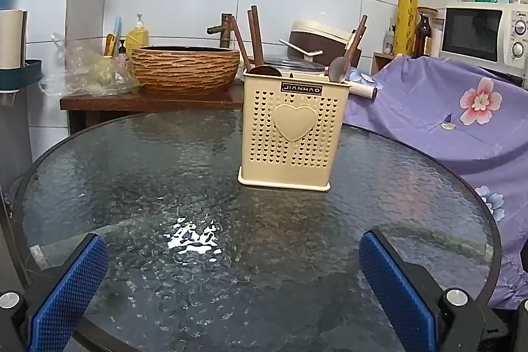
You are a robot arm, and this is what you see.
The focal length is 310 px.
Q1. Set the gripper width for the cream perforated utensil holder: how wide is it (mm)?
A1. 131 millimeters

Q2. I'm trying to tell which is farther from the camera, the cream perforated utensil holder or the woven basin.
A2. The woven basin

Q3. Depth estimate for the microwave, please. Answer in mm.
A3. 757 millimeters

